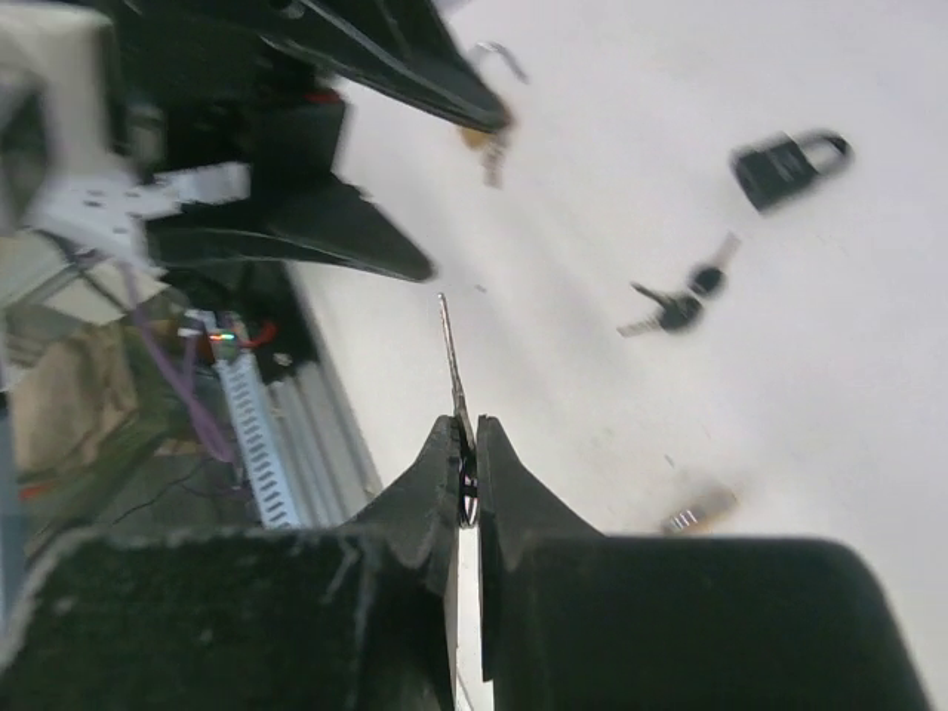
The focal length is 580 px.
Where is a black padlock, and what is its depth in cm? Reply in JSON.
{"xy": [775, 171], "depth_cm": 48.3}
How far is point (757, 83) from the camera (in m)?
0.54
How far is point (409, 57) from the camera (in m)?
0.20
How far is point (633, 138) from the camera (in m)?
0.56
